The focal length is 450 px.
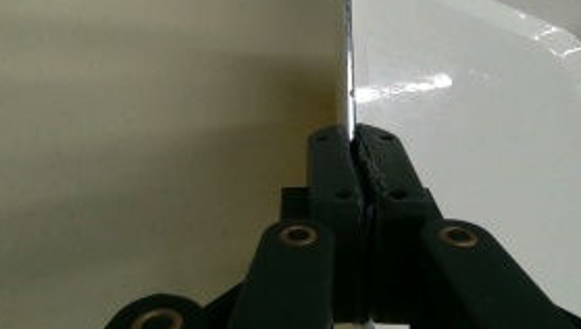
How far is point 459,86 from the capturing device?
15.9cm

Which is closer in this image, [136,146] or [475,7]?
[136,146]

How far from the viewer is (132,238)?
127 mm

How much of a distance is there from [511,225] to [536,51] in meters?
0.084

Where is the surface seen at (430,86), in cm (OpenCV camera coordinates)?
(4.8, -2.7, 15.2)

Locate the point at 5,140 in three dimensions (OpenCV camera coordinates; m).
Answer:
(-0.072, -0.006, 0.116)

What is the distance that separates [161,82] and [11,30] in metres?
0.043

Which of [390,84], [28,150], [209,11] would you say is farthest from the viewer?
[209,11]

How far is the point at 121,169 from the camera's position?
0.429ft

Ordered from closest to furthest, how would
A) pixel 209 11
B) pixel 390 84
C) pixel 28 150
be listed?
pixel 28 150 → pixel 390 84 → pixel 209 11

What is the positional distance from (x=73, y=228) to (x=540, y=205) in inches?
5.82

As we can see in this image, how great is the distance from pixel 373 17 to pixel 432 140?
4.9cm

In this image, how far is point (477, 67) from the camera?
16.6cm

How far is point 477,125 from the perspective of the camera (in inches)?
6.14

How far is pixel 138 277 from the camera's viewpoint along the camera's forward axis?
0.408 feet

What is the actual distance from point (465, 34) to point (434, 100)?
1.61 inches

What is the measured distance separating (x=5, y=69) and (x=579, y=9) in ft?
0.700

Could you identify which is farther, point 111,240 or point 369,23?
point 369,23

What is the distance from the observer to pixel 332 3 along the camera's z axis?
0.209 m

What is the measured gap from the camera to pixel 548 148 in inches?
6.54

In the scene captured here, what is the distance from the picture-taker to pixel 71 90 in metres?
0.130

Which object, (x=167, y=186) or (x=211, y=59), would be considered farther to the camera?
(x=211, y=59)

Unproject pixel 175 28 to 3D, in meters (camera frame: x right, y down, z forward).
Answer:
(-0.040, -0.047, 0.156)
